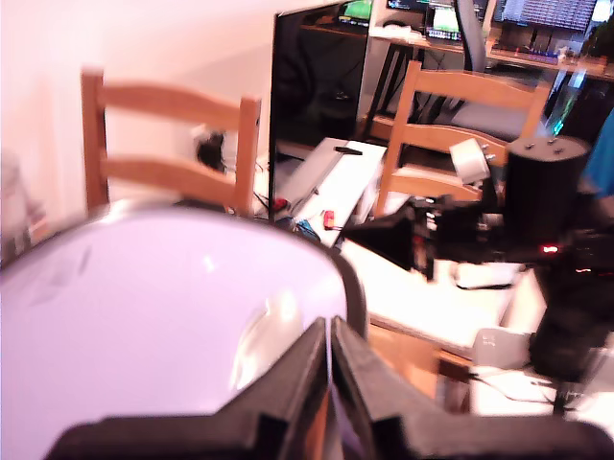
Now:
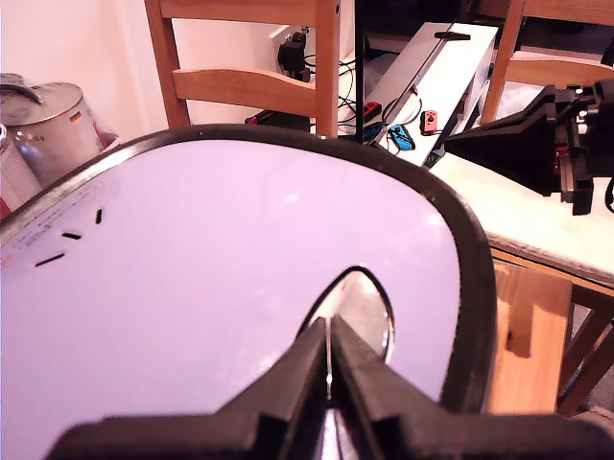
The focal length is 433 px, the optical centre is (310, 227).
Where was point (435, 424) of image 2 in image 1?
on the gripper
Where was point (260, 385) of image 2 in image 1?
on the gripper
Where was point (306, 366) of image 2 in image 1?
on the gripper
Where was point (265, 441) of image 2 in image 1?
on the gripper
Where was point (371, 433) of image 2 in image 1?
on the gripper
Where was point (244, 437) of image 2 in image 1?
on the gripper
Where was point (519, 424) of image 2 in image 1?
on the gripper
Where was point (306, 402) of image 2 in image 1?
on the gripper
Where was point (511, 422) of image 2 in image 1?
on the gripper
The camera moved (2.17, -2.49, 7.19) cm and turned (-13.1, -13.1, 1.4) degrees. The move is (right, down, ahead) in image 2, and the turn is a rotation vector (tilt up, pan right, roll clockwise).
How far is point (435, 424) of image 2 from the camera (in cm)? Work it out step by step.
Same point in image 1: it moves with the camera, so can't triangulate
Estimated depth ≈ 5.5 cm
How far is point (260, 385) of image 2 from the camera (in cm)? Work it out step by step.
Same point in image 1: it moves with the camera, so can't triangulate
Estimated depth ≈ 9.0 cm
